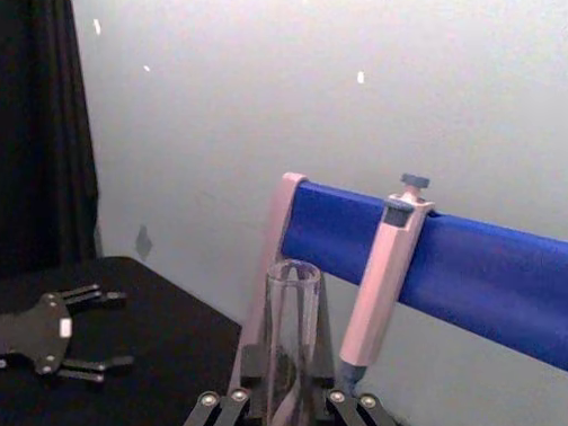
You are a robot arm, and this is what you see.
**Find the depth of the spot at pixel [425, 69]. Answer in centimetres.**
I'd say 41 centimetres.

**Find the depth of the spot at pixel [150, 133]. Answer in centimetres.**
I'd say 77 centimetres.

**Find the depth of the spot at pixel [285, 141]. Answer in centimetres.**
I'd say 54 centimetres.

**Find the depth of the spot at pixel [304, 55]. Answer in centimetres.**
I'd say 50 centimetres.

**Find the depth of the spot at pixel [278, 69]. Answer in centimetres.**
I'd say 53 centimetres.

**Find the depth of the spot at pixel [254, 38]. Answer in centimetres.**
I'd say 55 centimetres.

